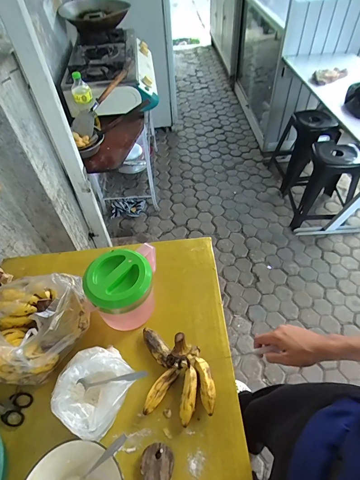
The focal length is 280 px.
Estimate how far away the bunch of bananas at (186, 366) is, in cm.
55.9
